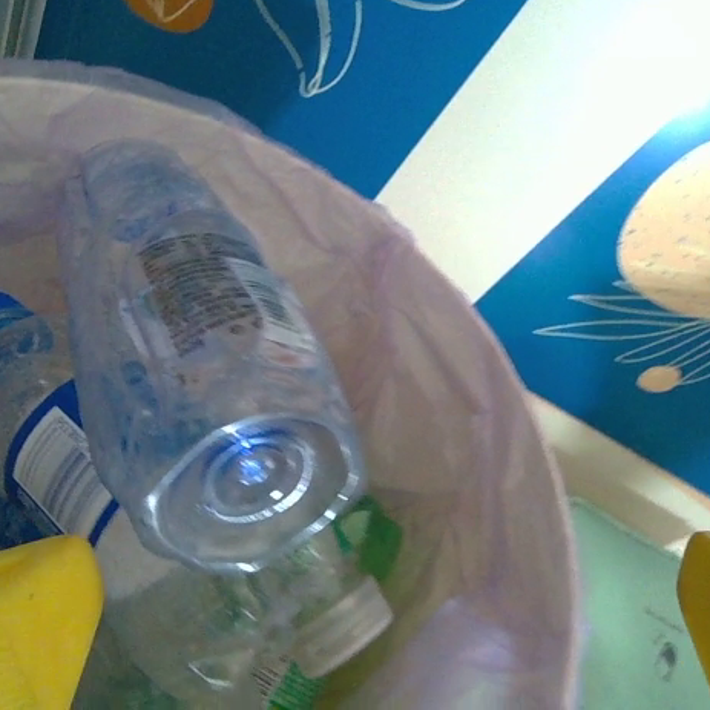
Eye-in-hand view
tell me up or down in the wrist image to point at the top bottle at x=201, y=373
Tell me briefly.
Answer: Needs to go up.
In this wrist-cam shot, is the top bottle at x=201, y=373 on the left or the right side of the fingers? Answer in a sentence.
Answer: That's left.
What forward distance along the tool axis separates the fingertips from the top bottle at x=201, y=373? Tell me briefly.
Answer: Around 2.3cm forward.
